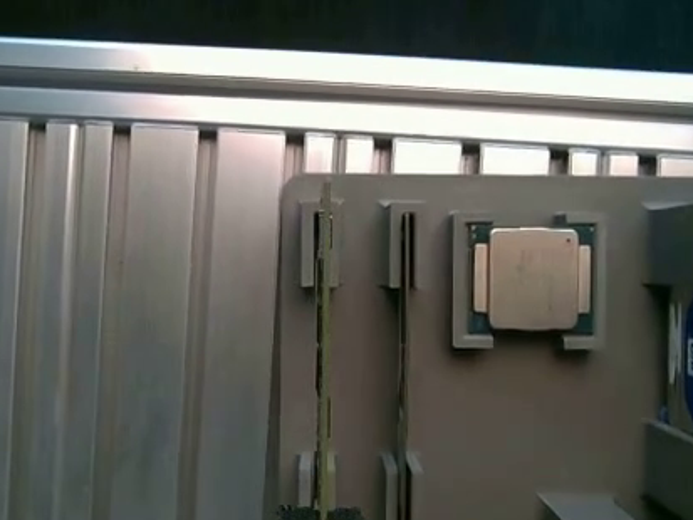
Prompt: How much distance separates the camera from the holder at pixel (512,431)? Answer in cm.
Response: 29.7 cm.

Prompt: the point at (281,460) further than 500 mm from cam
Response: Nope.

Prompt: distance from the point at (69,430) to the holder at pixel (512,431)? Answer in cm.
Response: 20.0 cm.

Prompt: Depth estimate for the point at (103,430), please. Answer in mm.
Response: 293 mm.

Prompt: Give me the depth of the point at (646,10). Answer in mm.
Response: 1202 mm.

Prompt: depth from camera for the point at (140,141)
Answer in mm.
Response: 296 mm.

